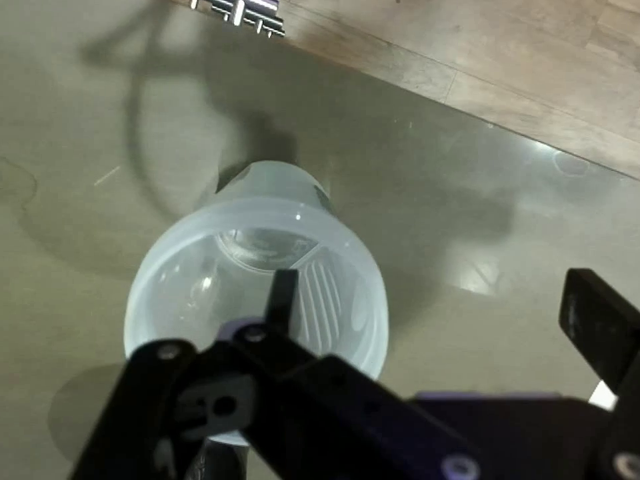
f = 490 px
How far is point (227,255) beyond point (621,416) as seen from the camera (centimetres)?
~22.6 cm.
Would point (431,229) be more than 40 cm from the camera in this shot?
No.
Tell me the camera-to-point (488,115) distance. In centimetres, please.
~125.8 cm.
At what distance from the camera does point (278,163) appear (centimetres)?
~28.5 cm.
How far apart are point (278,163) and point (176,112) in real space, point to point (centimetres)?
~6.2 cm.
